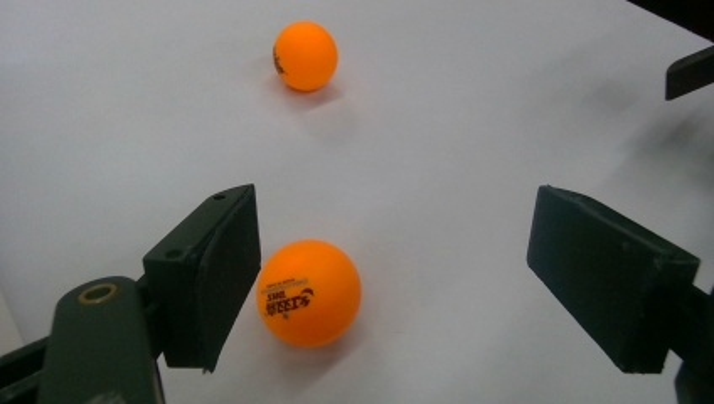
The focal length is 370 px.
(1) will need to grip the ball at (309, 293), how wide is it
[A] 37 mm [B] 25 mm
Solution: A
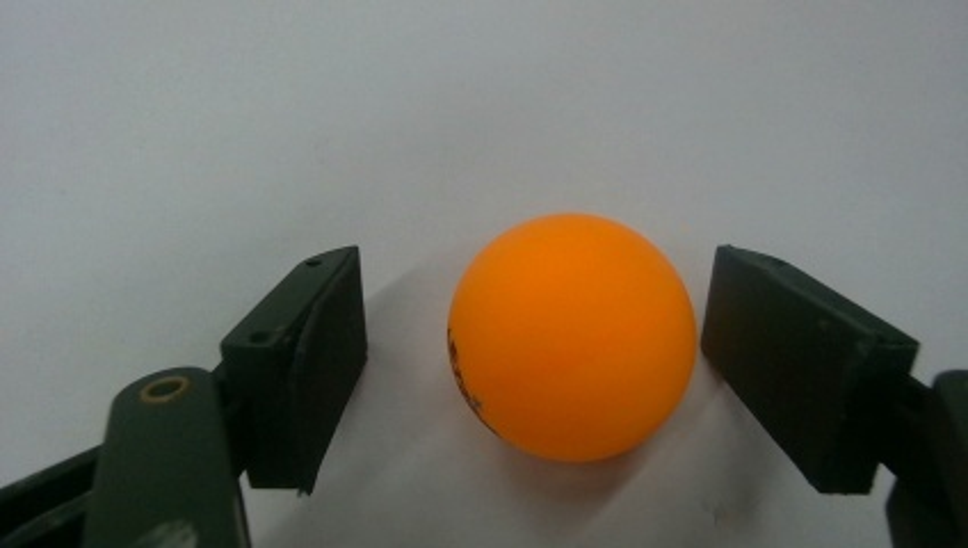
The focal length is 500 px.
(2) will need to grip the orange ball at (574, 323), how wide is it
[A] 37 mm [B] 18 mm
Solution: A
